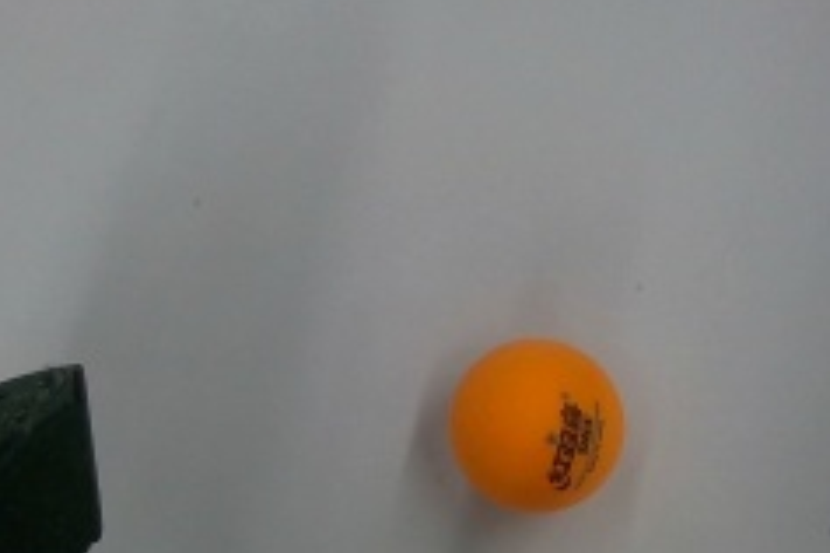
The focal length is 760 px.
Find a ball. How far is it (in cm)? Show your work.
Position in the image: (537, 428)
Opposite edges: (450, 425), (625, 425)
Apparent span = 625 − 450 = 175 px
True span ≈ 3.9 cm
Depth = focal length × true span ÷ apparent span = 760 × 3.9 ÷ 175 = 16.9 cm
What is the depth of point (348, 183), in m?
0.220
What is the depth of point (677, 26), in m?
0.218
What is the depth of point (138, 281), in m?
0.222
